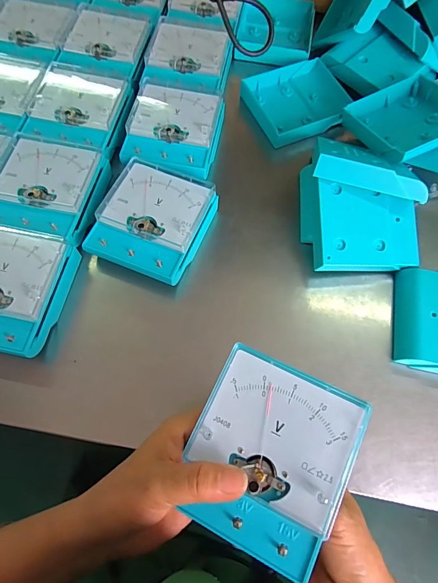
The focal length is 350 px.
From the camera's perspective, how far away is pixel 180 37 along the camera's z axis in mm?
458

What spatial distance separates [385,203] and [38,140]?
38.2 centimetres

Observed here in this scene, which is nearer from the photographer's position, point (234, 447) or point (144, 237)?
point (234, 447)

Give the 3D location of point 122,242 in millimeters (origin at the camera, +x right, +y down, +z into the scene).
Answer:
(-95, -49, 348)

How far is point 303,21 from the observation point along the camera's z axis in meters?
0.513

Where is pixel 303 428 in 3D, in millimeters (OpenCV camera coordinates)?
(56, 90, 230)

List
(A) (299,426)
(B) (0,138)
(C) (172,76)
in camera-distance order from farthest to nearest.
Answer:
(C) (172,76) > (B) (0,138) > (A) (299,426)

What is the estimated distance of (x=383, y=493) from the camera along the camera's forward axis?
30.1 centimetres

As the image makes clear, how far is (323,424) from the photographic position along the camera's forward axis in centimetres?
23.0

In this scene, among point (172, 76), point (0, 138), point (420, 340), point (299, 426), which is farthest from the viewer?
point (172, 76)

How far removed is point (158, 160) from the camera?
0.387m

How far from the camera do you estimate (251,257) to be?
0.378 metres

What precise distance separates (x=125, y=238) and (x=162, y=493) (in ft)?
0.756

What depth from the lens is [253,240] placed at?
0.384 meters

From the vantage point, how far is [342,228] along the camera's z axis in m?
0.354

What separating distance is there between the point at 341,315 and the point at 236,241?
0.440 feet

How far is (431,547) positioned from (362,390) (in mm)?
936

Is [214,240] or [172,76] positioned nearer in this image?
[214,240]

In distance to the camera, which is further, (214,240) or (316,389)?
(214,240)

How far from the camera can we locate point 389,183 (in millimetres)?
346

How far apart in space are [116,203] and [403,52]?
407mm

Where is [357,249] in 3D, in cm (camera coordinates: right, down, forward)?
(13.8, -4.2, 35.1)

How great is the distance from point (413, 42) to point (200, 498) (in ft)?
1.750
